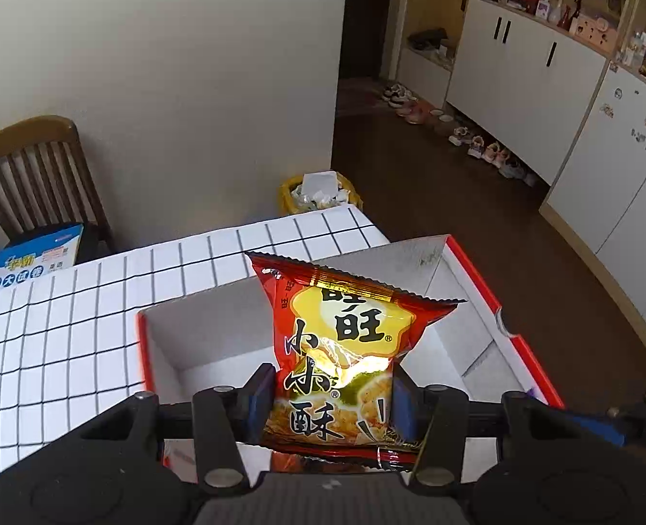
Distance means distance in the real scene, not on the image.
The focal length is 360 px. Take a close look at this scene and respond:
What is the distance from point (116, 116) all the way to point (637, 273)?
212.6cm

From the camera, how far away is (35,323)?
0.343 m

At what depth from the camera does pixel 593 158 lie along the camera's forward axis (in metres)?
1.304

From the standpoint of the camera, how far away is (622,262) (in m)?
1.282

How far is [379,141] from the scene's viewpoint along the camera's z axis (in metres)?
2.105

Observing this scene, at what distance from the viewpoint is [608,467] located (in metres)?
0.047

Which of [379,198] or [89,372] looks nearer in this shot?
[89,372]

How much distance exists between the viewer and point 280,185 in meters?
1.291

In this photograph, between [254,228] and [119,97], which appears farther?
[119,97]

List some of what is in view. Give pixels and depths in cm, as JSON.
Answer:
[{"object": "black grid", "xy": [45, 350], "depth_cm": 32.3}, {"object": "yellow-lined bin", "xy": [320, 193], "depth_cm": 120.8}]

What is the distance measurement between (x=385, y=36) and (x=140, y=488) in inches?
122.17

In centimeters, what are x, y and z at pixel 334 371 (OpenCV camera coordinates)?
(0.4, 4.1, 13.2)

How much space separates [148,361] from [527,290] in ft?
5.094

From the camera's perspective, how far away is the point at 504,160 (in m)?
1.919

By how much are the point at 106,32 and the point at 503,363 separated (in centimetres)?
105.7

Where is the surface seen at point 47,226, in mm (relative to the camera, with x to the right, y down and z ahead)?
(-866, -129, 890)

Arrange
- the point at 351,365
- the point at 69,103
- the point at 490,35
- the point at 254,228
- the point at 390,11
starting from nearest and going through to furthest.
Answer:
the point at 351,365, the point at 254,228, the point at 69,103, the point at 490,35, the point at 390,11

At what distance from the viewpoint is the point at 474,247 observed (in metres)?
1.554
